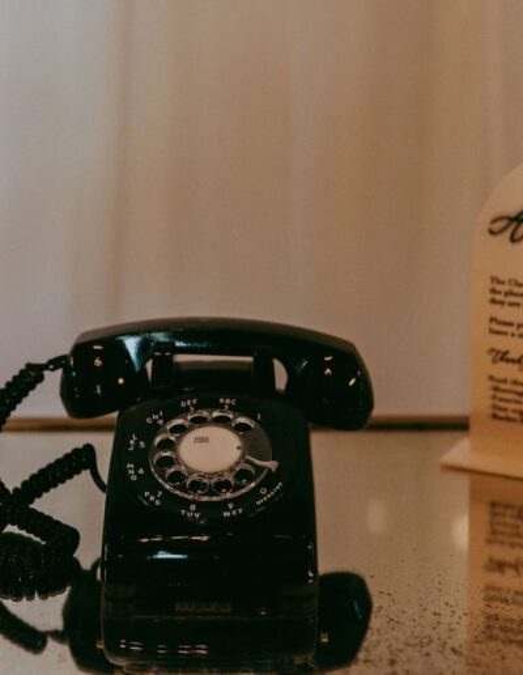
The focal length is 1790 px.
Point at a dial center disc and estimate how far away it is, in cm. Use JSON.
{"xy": [209, 449], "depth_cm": 120.5}
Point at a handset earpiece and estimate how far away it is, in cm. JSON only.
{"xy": [332, 389], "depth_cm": 128.1}
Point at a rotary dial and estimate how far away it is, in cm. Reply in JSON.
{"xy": [211, 454], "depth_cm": 120.2}
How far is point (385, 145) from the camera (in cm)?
151.9
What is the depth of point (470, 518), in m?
1.32
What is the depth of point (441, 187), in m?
1.53
